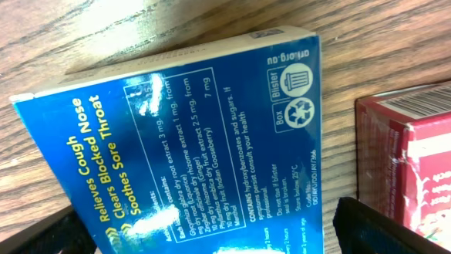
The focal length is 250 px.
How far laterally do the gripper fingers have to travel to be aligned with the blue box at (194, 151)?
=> About 0.005 m left.
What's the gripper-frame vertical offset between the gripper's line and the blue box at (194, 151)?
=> Offset is 0.034 m up.
